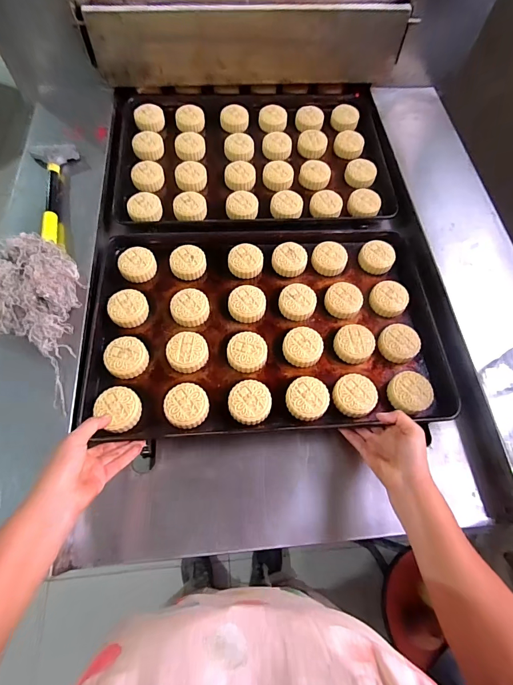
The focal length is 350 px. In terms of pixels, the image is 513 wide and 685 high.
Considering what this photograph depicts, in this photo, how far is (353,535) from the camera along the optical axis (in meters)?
0.508

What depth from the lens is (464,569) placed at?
0.387 meters

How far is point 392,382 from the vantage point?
0.583m

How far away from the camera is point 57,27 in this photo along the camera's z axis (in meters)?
0.806

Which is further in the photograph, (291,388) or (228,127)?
(228,127)

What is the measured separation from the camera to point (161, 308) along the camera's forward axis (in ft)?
2.139

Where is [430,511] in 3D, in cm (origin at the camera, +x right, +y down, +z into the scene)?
(21.2, 20.6, 43.0)

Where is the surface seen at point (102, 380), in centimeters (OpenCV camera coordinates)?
(-25.3, 6.3, 58.0)

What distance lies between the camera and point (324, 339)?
24.81 inches

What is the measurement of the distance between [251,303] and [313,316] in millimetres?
121

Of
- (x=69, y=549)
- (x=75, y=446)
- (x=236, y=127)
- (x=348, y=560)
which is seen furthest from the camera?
(x=348, y=560)

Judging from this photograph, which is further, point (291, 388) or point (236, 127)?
point (236, 127)

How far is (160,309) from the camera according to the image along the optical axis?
2.142 feet

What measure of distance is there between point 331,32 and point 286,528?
1.004m

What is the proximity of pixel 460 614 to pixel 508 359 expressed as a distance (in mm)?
377

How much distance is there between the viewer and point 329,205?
746 millimetres

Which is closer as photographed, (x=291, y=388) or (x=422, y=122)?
(x=291, y=388)

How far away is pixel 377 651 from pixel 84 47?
111.5 cm

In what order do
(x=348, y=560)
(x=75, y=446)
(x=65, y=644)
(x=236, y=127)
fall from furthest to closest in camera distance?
(x=348, y=560) > (x=236, y=127) > (x=65, y=644) > (x=75, y=446)

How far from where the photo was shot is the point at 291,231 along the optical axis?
2.326 ft

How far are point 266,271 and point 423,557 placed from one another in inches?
20.41

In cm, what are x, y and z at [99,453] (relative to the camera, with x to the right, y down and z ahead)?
(-22.0, 15.5, 49.5)

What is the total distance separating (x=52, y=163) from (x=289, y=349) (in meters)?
0.627
